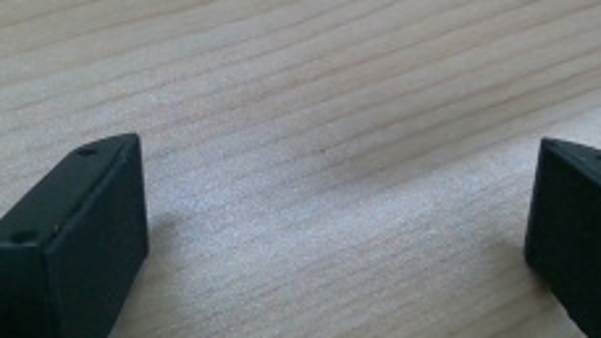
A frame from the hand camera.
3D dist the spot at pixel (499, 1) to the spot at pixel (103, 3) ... 9.5 centimeters.
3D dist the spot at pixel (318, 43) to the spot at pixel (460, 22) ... 3.4 centimeters.
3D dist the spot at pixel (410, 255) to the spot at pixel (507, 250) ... 1.9 centimeters.
